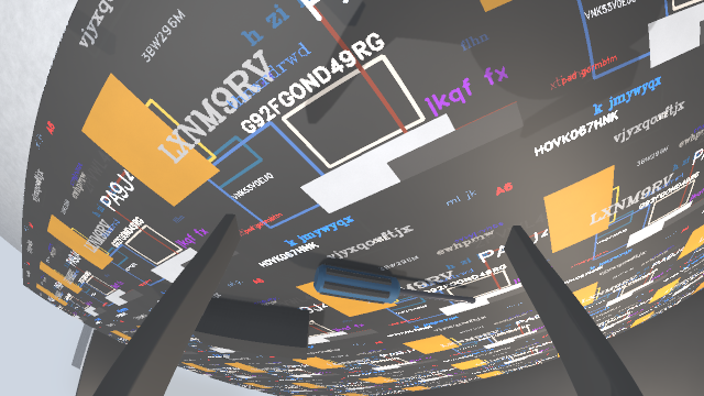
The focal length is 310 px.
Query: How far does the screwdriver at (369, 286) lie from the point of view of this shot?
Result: The depth is 0.235 m.
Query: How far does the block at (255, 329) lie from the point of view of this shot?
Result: The depth is 0.293 m.
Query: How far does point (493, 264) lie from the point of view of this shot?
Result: The depth is 0.245 m.
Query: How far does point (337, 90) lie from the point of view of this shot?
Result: The depth is 0.135 m.
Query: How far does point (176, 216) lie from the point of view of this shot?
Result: The depth is 0.205 m.
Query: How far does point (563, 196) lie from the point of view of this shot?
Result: The depth is 0.182 m.
